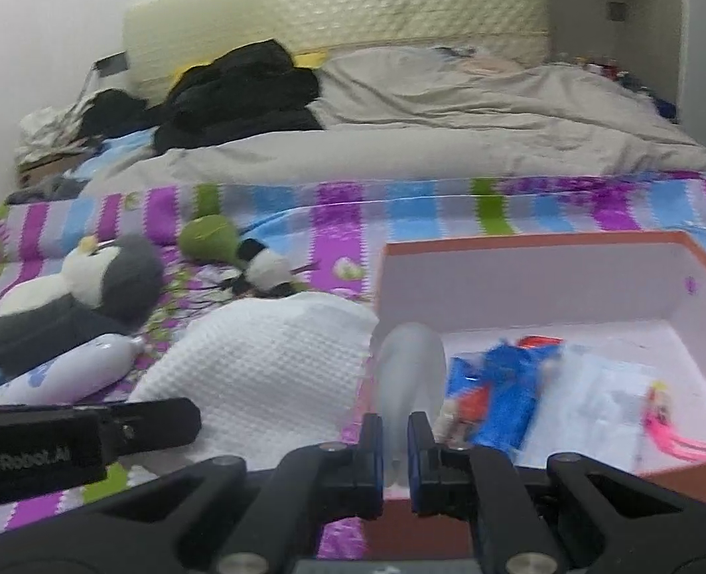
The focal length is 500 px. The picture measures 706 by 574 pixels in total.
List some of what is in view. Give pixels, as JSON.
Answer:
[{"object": "bed", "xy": [40, 510]}]

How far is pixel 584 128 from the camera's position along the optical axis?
89.7 cm

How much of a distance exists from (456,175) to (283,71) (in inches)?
27.59

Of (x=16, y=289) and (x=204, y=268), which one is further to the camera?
(x=204, y=268)

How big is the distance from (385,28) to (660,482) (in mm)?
2018

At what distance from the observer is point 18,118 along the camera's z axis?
168.2 cm

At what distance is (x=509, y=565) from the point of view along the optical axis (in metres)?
0.058

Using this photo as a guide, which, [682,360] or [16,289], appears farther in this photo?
[16,289]

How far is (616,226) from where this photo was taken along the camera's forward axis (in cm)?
69.9

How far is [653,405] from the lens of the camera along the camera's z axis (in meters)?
0.378

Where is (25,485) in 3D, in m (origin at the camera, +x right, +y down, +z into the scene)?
(-0.131, 0.075, 0.151)

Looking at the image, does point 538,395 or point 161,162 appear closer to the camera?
point 538,395

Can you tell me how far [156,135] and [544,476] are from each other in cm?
133.1

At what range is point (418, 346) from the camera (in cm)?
18.5

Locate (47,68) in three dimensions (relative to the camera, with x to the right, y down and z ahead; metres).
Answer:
(-1.506, -1.078, 1.900)

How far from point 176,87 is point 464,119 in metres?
0.868

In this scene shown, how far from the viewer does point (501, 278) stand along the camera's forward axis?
0.506 meters

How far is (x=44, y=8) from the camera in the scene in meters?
1.759
